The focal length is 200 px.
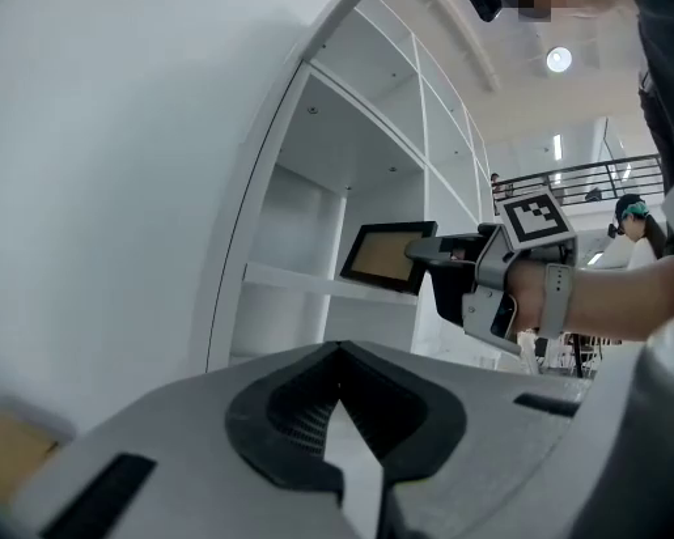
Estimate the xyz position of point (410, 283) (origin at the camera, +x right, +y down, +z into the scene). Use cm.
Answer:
(10.0, 2.0, 26.3)

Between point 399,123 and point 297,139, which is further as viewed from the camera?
point 399,123

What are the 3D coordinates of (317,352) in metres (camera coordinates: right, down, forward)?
(-0.010, 0.043, 0.099)

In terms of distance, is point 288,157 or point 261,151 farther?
point 288,157

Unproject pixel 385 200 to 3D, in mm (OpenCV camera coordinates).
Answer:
(102, -143, 390)

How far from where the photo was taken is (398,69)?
0.36 m

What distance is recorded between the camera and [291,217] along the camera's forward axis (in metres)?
0.42

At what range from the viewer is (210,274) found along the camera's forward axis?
0.419 feet

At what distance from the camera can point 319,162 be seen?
14.09 inches

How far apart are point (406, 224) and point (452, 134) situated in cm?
55.0

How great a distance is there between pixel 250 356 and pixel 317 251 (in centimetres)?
27.5

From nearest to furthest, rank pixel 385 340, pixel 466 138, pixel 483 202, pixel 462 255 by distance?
pixel 462 255
pixel 385 340
pixel 466 138
pixel 483 202

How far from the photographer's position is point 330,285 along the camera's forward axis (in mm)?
199

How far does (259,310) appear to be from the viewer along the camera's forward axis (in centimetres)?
38.8

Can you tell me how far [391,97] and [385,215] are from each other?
0.37m

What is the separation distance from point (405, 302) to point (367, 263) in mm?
94

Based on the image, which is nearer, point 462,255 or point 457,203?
point 462,255

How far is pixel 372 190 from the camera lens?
1.394 ft

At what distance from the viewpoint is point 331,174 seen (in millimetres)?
396

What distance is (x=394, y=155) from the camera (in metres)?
0.30

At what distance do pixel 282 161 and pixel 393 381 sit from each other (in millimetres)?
419

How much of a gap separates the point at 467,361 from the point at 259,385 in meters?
0.99

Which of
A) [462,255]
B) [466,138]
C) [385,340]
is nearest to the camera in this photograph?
[462,255]
